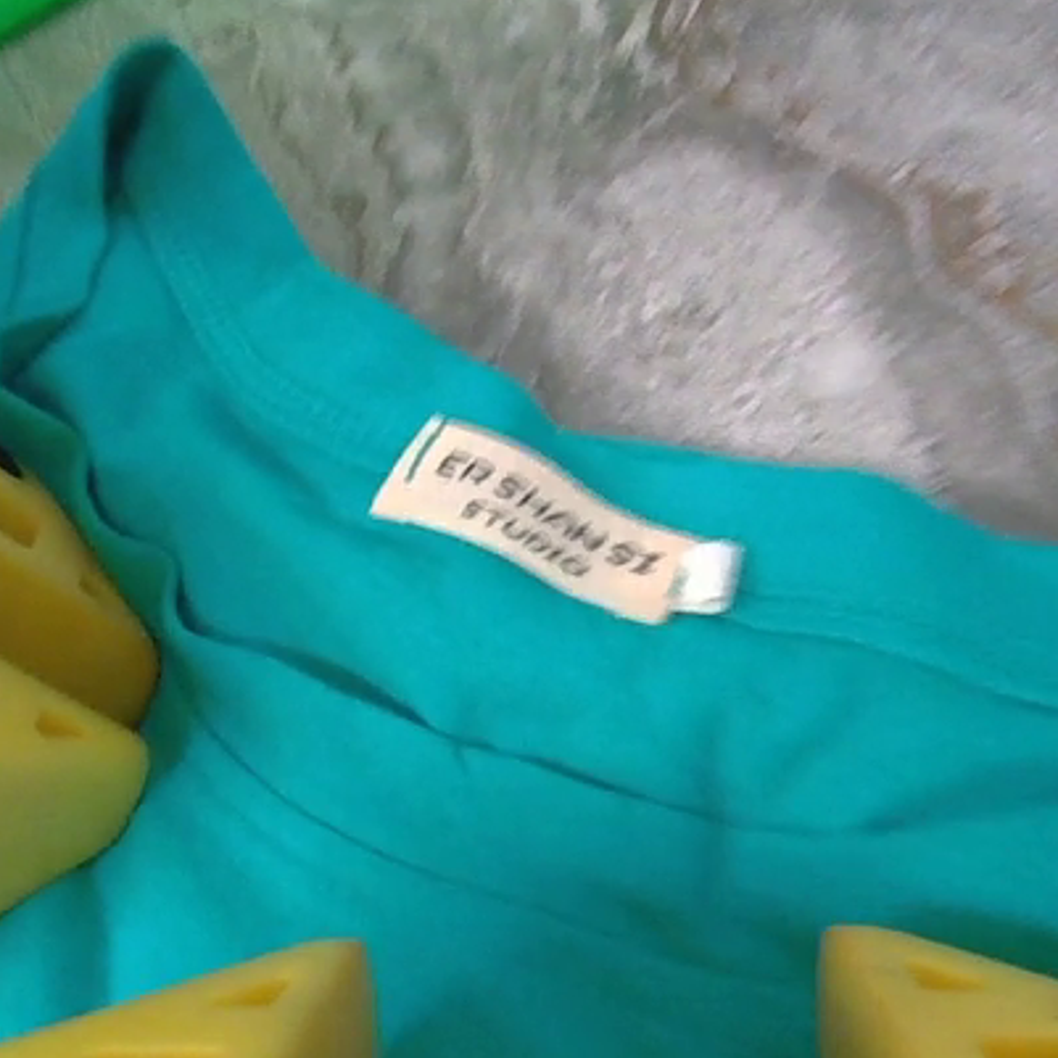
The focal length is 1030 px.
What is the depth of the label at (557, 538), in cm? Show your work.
Physical span ≈ 1.4 cm
Endpoints: (540, 580), (580, 485)
Span in the image = √((580 - 540)² + (580 - 485)²) = 103 px
Depth = focal length × physical span / span in the image = 1030 × 1.4 / 103 = 14.0 cm
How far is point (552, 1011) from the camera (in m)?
0.110
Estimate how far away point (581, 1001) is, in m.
0.110
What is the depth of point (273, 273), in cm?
17.6
